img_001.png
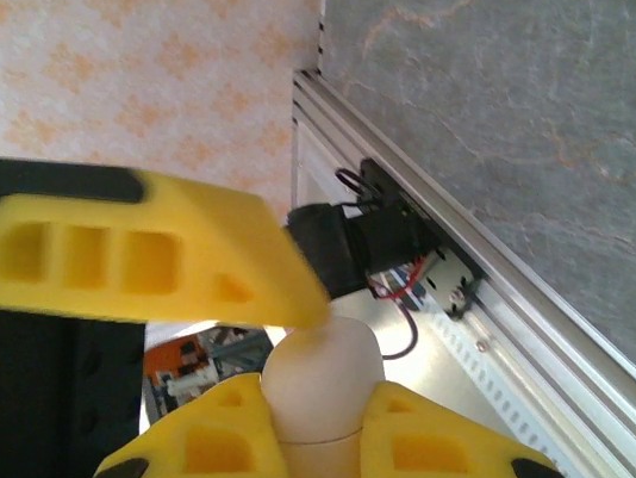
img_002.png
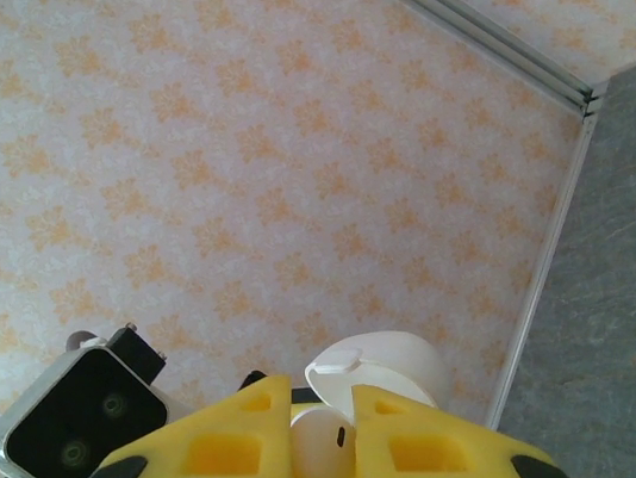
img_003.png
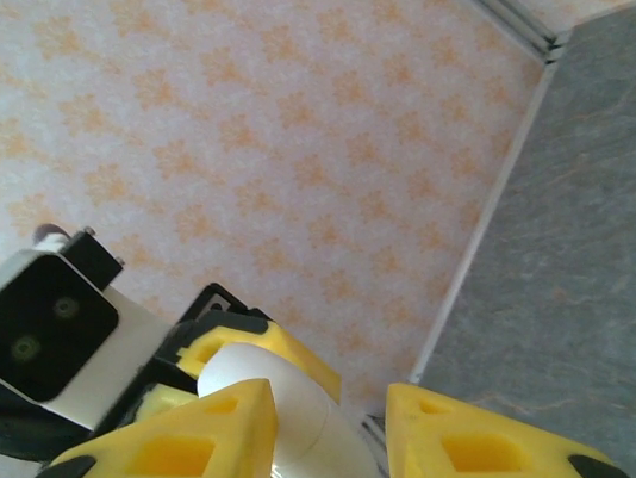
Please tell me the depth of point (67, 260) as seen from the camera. ~170 mm.
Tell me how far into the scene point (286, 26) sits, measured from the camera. ~671 mm.
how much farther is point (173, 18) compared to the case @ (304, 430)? ~517 mm.
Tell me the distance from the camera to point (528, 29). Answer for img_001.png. ~286 mm.
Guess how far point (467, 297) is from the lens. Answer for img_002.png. ~748 mm.
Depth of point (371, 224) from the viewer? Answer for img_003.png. ~763 mm.
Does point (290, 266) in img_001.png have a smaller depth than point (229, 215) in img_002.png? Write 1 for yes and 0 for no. 1
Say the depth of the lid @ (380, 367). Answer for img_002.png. ~103 mm.
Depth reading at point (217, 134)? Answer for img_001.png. ~671 mm.
